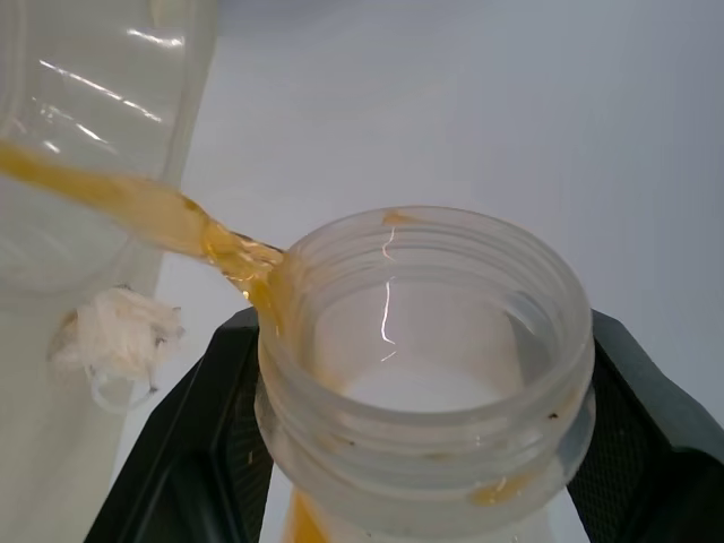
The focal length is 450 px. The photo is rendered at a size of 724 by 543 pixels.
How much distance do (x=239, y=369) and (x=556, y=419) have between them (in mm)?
49

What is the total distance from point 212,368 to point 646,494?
0.065 meters

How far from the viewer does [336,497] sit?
0.065 m

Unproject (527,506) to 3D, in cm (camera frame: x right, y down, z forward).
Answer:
(2.7, 3.6, 6.8)

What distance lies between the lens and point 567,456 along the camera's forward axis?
70 mm

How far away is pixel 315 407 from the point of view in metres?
0.065

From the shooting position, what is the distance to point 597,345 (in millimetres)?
74

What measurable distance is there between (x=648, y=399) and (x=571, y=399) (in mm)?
10

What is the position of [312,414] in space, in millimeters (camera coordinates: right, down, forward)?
(-6, 21, 65)

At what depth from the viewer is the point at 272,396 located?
2.71 inches

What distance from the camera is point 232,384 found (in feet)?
0.217

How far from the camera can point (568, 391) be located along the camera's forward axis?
6.9 cm

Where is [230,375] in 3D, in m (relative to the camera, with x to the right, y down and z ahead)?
(-0.019, 0.016, 0.068)

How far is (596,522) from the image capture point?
69 millimetres

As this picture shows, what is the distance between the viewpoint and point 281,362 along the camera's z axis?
0.070 m
